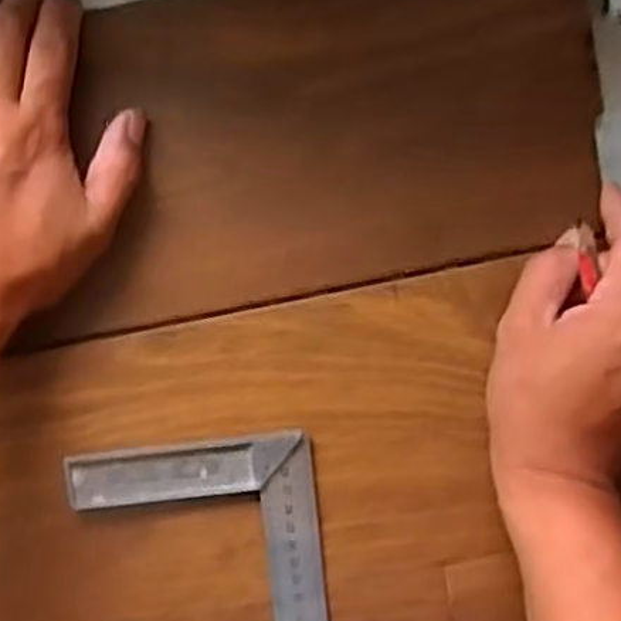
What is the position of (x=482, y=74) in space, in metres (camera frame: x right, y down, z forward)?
(0.081, -0.112, 0.474)

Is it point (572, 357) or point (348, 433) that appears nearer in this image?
point (572, 357)

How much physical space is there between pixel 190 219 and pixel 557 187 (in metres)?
0.181

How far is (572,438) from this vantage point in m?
0.435

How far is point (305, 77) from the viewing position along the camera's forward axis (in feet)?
1.552

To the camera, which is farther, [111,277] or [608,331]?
[111,277]

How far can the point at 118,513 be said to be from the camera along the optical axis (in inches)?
18.68

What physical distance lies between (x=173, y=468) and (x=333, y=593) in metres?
0.109

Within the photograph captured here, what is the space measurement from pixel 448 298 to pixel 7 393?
228 millimetres

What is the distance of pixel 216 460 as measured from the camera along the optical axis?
46.9 centimetres

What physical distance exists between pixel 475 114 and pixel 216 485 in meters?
0.224

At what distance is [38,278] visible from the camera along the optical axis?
1.410ft

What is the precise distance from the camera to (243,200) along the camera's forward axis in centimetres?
47.4

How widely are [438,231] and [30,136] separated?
0.664 ft

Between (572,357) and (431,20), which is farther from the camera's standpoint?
(431,20)

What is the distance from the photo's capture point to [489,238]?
477mm

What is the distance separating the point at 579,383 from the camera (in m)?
0.426

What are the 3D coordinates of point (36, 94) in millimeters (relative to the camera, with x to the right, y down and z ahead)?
(-126, -99, 428)

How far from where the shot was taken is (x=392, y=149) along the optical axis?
475mm

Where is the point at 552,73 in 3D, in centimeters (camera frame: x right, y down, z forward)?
(11.5, -11.3, 47.8)

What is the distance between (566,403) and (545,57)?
0.169 meters
